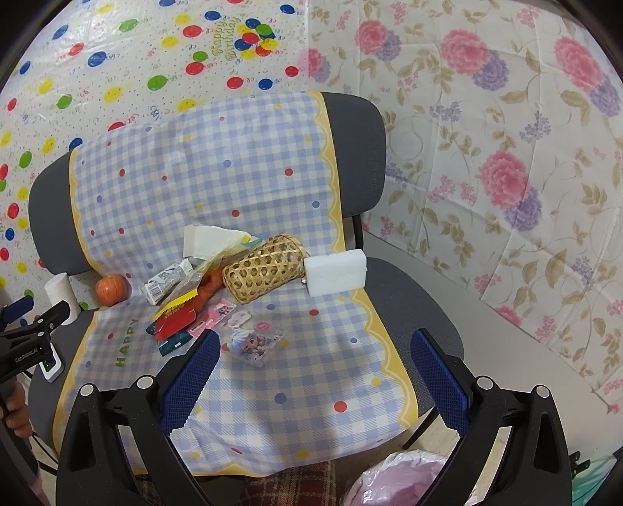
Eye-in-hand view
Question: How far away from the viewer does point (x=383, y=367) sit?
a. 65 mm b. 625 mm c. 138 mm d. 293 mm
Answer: d

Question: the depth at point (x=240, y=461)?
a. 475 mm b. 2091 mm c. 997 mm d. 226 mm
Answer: d

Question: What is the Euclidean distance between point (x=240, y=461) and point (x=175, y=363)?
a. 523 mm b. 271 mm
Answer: b

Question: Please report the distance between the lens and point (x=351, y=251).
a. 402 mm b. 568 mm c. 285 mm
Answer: a

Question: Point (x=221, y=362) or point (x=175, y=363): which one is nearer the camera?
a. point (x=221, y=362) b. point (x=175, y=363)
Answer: b

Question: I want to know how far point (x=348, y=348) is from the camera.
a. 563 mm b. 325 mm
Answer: b

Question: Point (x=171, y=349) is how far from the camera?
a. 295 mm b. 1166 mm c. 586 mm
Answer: a

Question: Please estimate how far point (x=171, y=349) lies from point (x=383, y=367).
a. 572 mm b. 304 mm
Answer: b

